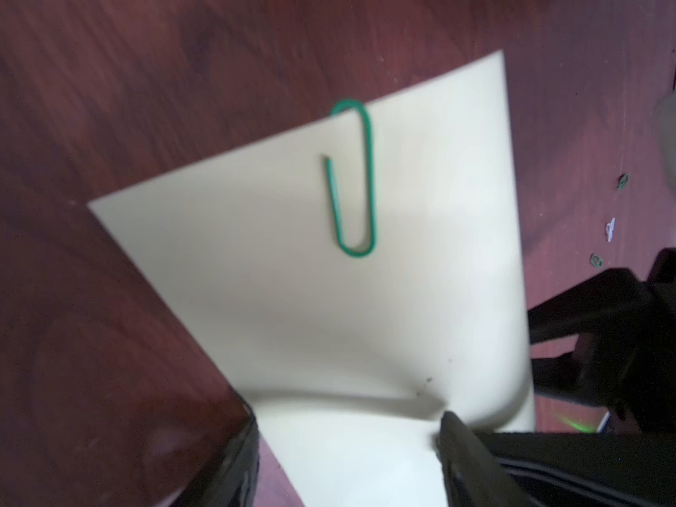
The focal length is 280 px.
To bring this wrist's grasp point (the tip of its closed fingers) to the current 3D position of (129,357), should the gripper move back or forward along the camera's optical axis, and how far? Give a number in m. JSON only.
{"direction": "back", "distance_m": 0.018}

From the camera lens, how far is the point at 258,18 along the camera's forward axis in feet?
0.26

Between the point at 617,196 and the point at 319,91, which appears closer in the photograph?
the point at 319,91

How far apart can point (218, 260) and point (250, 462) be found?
54 mm

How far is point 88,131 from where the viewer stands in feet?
0.22

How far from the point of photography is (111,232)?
71mm

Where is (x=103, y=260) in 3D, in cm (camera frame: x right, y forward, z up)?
(-5.6, 7.1, -0.2)

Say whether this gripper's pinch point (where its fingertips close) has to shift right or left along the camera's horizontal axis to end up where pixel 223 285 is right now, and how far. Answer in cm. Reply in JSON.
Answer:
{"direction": "left", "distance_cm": 3.8}

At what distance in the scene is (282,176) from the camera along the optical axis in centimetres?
8.5

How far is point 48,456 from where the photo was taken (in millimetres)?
71

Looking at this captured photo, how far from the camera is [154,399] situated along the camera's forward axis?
0.08 metres

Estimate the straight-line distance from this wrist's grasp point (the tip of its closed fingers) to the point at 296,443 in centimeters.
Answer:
2.6

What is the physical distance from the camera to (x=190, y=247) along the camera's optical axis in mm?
79

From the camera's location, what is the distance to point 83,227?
0.07 meters

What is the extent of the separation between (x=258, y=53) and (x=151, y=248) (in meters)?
0.06

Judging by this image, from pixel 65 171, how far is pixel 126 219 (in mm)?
14

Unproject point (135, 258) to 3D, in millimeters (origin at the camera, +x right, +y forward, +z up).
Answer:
(-50, 74, -1)

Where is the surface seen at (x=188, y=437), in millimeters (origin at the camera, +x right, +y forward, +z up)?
(-44, 86, -52)

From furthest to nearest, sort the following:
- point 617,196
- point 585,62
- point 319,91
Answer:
1. point 617,196
2. point 585,62
3. point 319,91

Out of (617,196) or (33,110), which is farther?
(617,196)

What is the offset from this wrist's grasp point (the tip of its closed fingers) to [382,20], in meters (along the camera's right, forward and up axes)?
(0.010, 0.003, 0.126)

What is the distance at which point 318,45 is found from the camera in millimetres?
88

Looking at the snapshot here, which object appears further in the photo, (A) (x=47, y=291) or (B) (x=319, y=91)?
(B) (x=319, y=91)

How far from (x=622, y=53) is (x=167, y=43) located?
295 millimetres

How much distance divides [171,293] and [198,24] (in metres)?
0.06

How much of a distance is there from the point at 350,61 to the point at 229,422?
115 millimetres

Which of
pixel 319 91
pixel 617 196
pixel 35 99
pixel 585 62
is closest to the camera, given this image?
pixel 35 99
